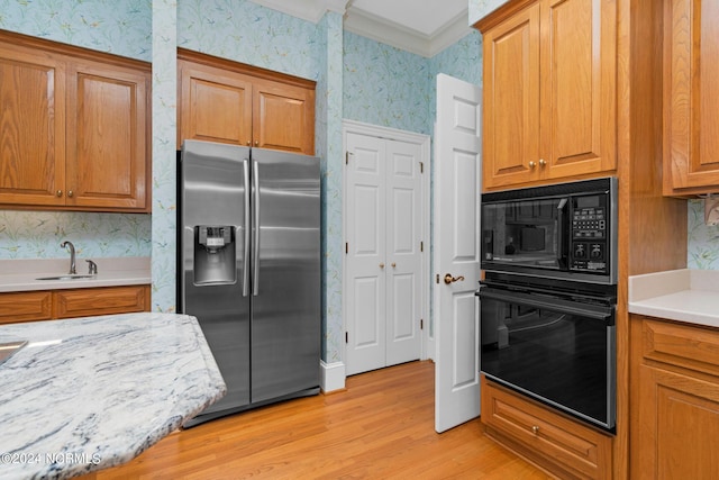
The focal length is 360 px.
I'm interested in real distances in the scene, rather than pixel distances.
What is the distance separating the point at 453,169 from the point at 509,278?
0.71 metres

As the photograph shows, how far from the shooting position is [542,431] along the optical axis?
5.90 feet

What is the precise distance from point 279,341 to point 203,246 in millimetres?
825

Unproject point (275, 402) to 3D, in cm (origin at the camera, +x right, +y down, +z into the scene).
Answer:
(-60, 116, 256)

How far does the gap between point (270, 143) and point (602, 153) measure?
86.0 inches

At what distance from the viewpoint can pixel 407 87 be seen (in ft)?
11.2

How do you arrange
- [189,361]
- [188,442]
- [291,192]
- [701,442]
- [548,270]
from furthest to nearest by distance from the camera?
[291,192], [188,442], [548,270], [701,442], [189,361]

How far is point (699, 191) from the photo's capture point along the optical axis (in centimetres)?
161

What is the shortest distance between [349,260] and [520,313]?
154 centimetres

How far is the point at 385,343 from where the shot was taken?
3.27 metres

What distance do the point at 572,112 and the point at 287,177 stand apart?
1742mm

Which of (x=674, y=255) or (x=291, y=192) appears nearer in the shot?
(x=674, y=255)

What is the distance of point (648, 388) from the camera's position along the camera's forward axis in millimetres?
1464

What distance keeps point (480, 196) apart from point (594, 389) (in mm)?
1157

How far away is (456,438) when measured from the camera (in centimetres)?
211

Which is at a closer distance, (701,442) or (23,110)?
(701,442)

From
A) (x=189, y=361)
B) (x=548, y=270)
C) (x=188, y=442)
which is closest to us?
(x=189, y=361)

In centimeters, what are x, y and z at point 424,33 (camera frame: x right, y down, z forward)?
(59, -188, 326)

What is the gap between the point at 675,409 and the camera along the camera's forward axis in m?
1.39

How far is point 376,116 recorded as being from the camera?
3.25 m

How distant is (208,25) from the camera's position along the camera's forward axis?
2.56 meters

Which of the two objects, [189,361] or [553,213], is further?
[553,213]

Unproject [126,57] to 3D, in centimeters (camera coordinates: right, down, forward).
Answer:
(-161, -126, 249)
